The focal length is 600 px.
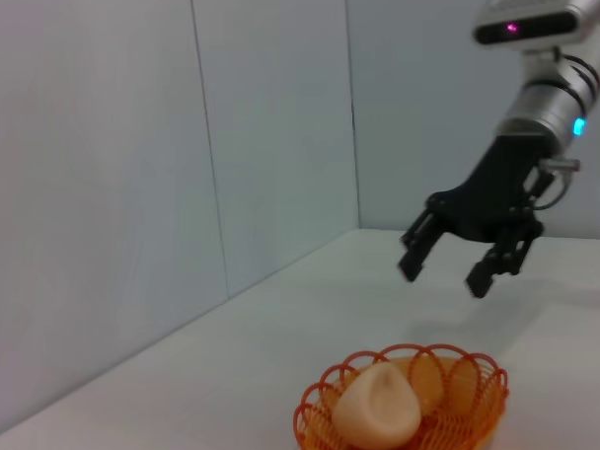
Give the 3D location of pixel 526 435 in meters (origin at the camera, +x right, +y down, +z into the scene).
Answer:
(0.165, 0.154, 0.445)

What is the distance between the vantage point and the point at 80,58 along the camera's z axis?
1.766 ft

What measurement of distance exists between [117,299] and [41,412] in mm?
126

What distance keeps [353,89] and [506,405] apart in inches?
23.82

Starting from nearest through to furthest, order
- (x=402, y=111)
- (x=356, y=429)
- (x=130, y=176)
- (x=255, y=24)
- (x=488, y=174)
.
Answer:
(x=356, y=429) → (x=488, y=174) → (x=130, y=176) → (x=255, y=24) → (x=402, y=111)

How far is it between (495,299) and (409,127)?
34.4 centimetres

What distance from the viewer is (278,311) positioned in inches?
27.85

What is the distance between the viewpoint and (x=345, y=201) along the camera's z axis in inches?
39.15

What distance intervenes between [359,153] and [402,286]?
0.304 metres

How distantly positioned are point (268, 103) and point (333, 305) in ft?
0.907

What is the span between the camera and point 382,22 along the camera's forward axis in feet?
3.020

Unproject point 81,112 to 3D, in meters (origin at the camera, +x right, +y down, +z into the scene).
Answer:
(-0.197, -0.102, 0.543)

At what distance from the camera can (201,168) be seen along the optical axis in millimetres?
684

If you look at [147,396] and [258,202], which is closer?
[147,396]

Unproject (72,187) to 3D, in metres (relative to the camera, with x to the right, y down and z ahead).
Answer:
(-0.205, -0.034, 0.541)

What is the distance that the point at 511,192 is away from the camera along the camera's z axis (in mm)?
478

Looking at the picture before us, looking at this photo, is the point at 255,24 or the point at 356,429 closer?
the point at 356,429

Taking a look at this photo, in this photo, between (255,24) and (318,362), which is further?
(255,24)

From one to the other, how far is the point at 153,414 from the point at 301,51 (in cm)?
54.2

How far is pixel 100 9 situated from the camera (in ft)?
1.817

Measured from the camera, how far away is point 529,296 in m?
0.706

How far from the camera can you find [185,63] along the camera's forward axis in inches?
25.58

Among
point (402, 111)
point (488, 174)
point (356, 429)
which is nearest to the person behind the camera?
point (356, 429)
